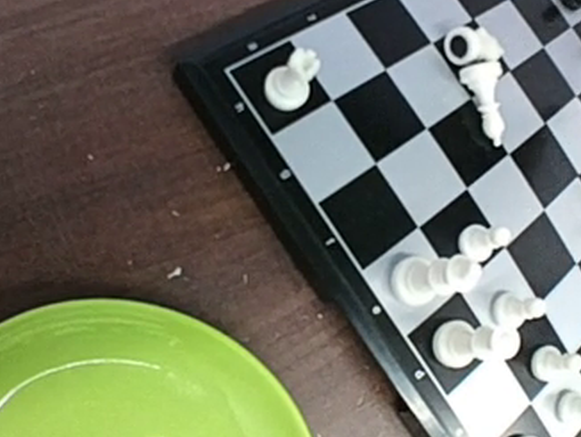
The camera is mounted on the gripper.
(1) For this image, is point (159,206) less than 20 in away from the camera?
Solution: Yes.
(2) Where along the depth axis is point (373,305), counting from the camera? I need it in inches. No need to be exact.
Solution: Roughly 9 in from the viewpoint.
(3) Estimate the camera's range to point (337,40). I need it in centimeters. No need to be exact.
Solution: Close to 25 cm.
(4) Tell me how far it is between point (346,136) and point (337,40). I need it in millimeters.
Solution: roughly 45 mm
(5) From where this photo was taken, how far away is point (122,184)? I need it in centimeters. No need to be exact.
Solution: It's roughly 23 cm from the lens.
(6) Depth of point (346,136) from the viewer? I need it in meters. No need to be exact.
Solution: Approximately 0.24 m.
